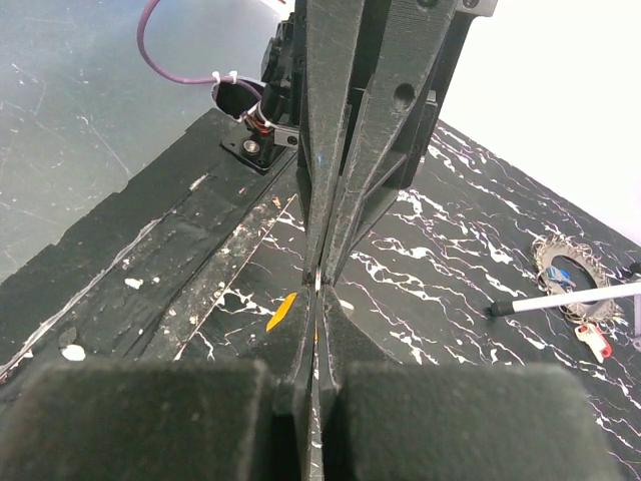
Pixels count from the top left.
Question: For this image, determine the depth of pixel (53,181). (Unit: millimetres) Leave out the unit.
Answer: 390

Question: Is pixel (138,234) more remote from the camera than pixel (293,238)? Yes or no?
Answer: no

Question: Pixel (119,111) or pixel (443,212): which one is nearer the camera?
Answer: pixel (119,111)

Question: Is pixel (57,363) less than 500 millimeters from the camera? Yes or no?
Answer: yes

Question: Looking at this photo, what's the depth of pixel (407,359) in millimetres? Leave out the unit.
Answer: 423

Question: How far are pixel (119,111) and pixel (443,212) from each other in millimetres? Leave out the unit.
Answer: 449

